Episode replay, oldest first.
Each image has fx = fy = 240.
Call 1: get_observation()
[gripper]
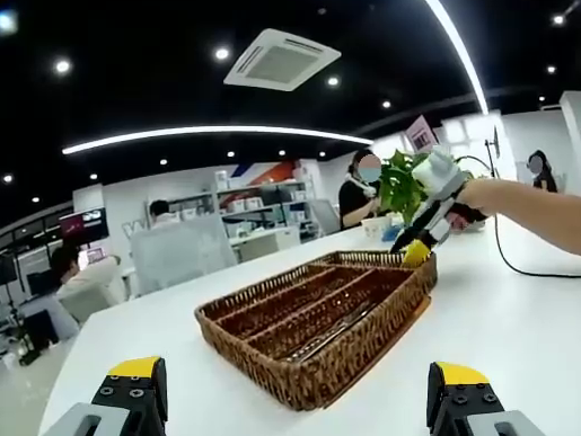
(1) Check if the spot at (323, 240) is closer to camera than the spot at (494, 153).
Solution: yes
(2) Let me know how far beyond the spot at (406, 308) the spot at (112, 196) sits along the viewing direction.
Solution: 3.836 metres
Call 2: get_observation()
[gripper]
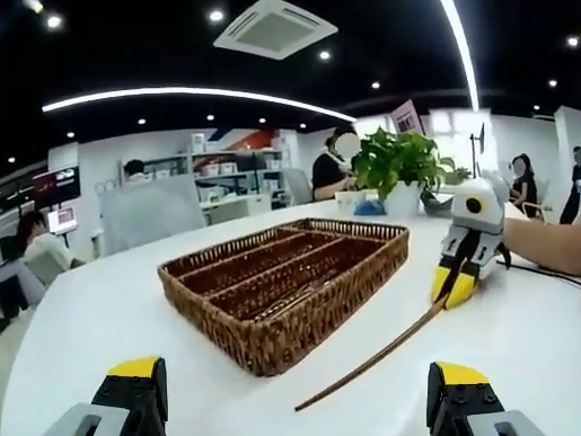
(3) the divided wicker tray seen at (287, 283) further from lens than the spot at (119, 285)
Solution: no
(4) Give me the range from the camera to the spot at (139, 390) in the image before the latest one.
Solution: 0.059 metres
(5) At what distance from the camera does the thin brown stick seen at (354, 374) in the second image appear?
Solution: 0.147 metres
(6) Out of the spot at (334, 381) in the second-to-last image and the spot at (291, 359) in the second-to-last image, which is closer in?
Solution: the spot at (334, 381) in the second-to-last image
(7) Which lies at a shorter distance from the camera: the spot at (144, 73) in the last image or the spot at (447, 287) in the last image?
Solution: the spot at (447, 287) in the last image
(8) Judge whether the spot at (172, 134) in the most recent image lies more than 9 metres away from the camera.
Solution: no
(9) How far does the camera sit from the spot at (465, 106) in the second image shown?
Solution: 3.480 metres
